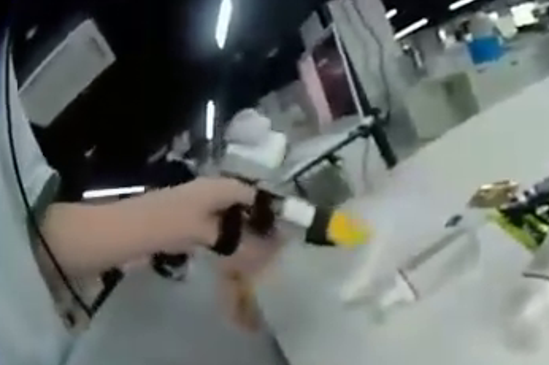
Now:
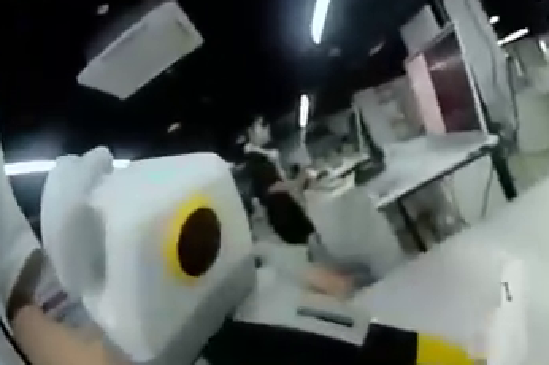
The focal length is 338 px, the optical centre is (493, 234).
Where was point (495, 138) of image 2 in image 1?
[371, 119]
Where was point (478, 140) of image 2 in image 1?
[356, 121]
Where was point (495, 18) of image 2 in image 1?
[393, 11]
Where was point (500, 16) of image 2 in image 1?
[398, 9]
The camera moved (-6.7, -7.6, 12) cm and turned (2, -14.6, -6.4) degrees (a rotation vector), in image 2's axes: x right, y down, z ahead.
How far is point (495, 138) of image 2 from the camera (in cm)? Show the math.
Match in image 1: (371, 119)
Lens distortion: too large to triangulate
Depth by eye ≈ 63.8 cm
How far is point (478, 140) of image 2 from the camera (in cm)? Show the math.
Match in image 1: (356, 121)
Lens distortion: too large to triangulate
Depth by eye ≈ 64.9 cm
